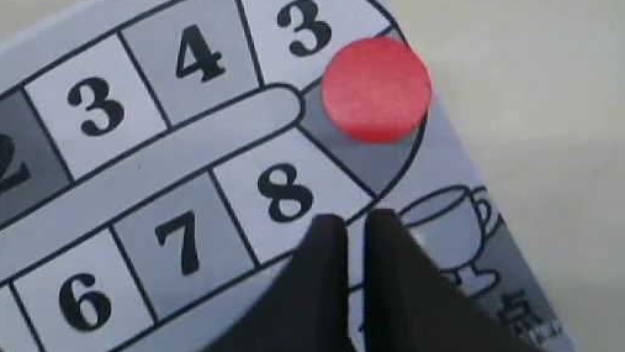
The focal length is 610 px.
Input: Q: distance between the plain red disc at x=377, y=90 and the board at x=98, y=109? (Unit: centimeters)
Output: 12.5 centimeters
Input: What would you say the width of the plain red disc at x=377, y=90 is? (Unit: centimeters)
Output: 3.2 centimeters
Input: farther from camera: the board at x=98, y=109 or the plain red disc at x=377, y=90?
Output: the board
